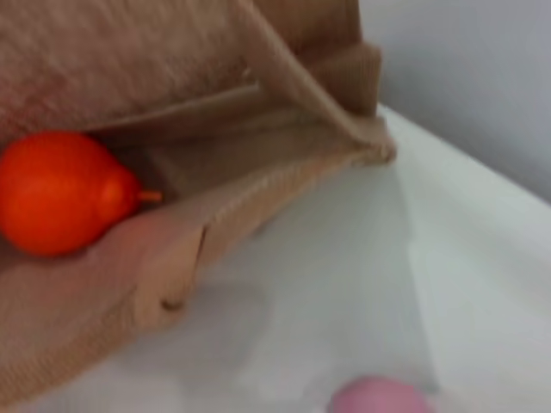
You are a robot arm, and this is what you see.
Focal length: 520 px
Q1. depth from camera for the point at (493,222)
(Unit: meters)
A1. Roughly 0.345 meters from the viewpoint.

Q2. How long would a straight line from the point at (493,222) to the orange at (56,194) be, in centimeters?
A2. roughly 27.2 centimeters

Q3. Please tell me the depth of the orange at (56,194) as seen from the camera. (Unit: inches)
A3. Approximately 11.8 inches.

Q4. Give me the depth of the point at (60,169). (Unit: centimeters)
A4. Maybe 30.4 centimeters.

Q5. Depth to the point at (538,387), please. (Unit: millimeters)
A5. It's roughly 275 millimeters from the lens.

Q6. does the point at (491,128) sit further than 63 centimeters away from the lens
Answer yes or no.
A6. No

